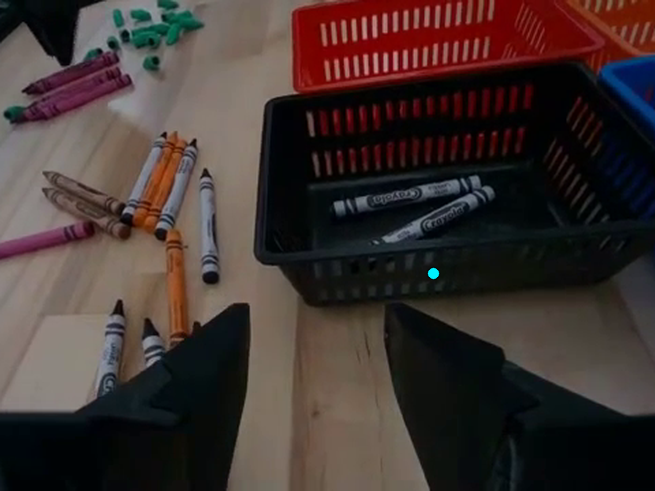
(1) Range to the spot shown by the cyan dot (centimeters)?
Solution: around 17.6 cm
